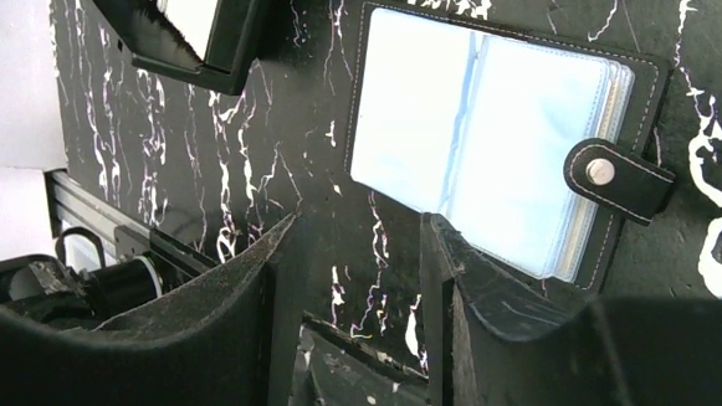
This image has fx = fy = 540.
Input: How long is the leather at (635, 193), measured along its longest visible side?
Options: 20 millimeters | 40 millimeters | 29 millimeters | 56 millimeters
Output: 40 millimeters
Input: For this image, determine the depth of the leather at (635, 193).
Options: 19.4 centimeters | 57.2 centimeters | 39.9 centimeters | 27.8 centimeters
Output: 19.4 centimeters
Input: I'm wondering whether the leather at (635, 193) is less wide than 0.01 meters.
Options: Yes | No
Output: No
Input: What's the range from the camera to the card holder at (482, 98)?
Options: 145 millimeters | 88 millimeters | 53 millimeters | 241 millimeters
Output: 241 millimeters
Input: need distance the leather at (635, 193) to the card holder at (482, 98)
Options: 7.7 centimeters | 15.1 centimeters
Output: 7.7 centimeters
